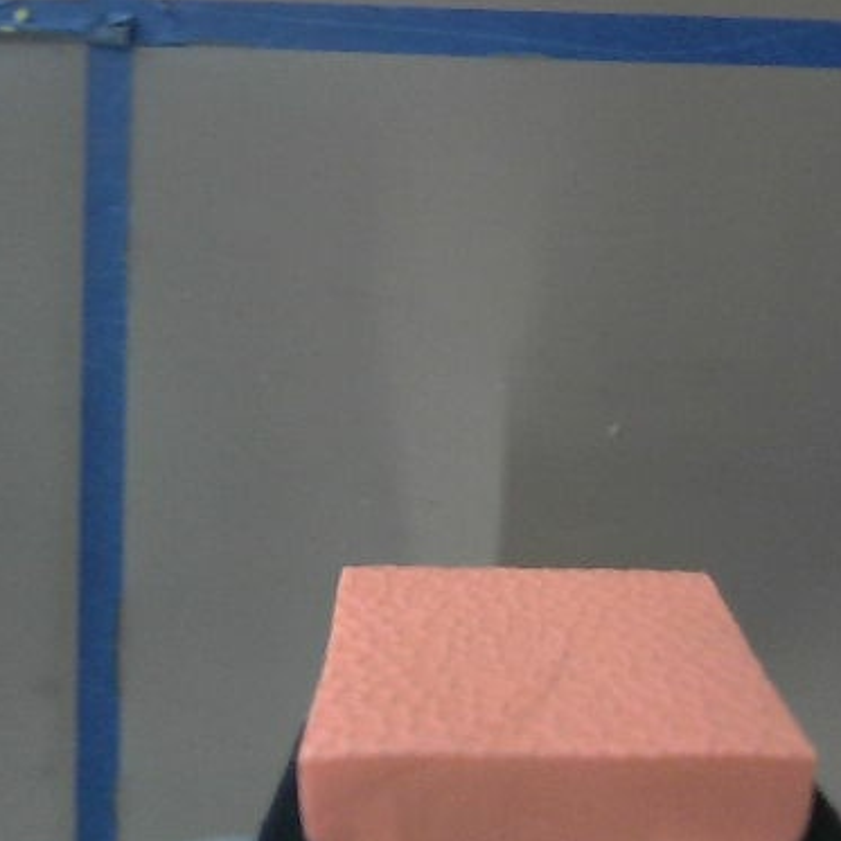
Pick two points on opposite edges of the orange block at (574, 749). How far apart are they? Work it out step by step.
Physical size ≈ 5.8 cm
Edge pixels: (301, 749), (810, 749)
Size in pixels = 810 − 301 = 509 px
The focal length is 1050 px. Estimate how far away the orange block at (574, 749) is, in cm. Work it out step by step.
Distance = focal length × physical size / size in pixels = 1050 × 5.8 / 509 = 12.0 cm
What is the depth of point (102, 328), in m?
0.23
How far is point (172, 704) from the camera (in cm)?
23.0
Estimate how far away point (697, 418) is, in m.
0.22
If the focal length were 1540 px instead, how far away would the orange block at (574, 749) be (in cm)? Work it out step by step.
Distance = focal length × physical size / size in pixels = 1540 × 5.8 / 509 = 17.5 cm
